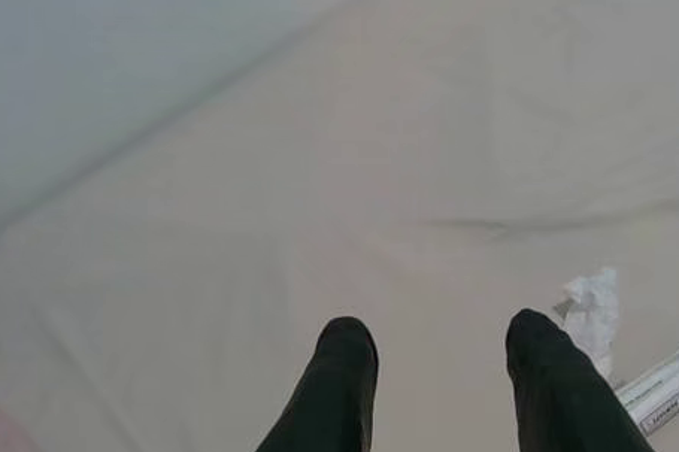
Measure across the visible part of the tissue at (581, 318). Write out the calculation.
Actual size: about 4.7 cm
Edges: (553, 314), (616, 323)
Size in pixels = sqrt((616 - 553)^2 + (323 - 314)^2) = 64 px
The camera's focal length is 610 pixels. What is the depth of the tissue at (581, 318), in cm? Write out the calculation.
Distance from the camera = focal length * actual size / size in pixels = 610 * 4.7 / 64 = 44.8 cm
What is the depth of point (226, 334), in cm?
56.1
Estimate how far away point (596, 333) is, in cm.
45.2
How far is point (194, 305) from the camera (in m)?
0.595
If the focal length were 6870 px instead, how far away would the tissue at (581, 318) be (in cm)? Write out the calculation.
Distance from the camera = focal length * actual size / size in pixels = 6870 * 4.7 / 64 = 504.5 cm
